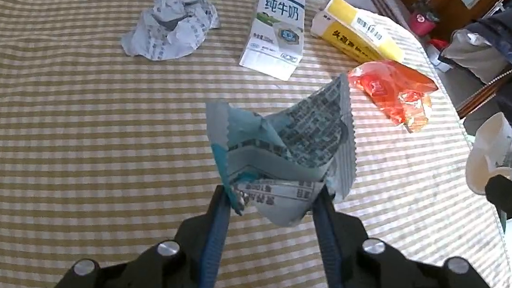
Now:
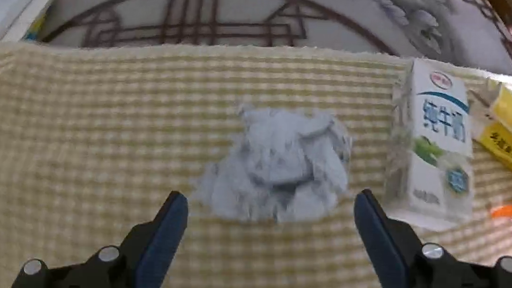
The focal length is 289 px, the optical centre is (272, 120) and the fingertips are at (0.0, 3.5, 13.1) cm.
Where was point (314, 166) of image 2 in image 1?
[190, 13]
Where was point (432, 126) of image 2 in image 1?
[271, 9]
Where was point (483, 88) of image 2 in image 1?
[324, 2]
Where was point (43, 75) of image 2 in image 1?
out of view
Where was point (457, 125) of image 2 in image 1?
[292, 12]
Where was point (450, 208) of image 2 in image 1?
[281, 47]
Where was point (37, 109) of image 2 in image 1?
[16, 13]
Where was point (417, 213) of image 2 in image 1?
[256, 48]
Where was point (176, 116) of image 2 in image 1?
[111, 13]
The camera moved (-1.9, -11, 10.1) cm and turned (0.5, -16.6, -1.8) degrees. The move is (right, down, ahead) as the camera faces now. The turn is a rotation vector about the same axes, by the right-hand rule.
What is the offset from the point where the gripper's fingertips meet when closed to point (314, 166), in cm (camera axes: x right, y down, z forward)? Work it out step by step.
Match in image 1: (190, 13)
Lens distortion: too large to triangulate
Depth ≈ 13.2 cm
Right of the camera = (x - centre x) * depth / focal length = (314 - 272) * 13.2 / 289 = 1.9 cm
Down from the camera = (y - centre y) * depth / focal length = (166 - 120) * 13.2 / 289 = 2.1 cm
Offset = (right, down, depth) - fingertips = (1.9, 2.1, 13.2) - (0.0, 3.5, 13.1) = (1.9, -1.4, 0.1) cm
Would the fingertips close on that exact spot? maybe
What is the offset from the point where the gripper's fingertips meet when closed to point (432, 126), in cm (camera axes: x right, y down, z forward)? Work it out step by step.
Match in image 1: (271, 9)
Lens distortion: too large to triangulate
Depth ≈ 16.1 cm
Right of the camera ≈ 10.0 cm
Down from the camera ≈ 0.4 cm
Offset = (right, down, depth) - fingertips = (10.0, 0.4, 16.1) - (0.0, 3.5, 13.1) = (10.0, -3.1, 3.0) cm
Would the fingertips close on that exact spot? no
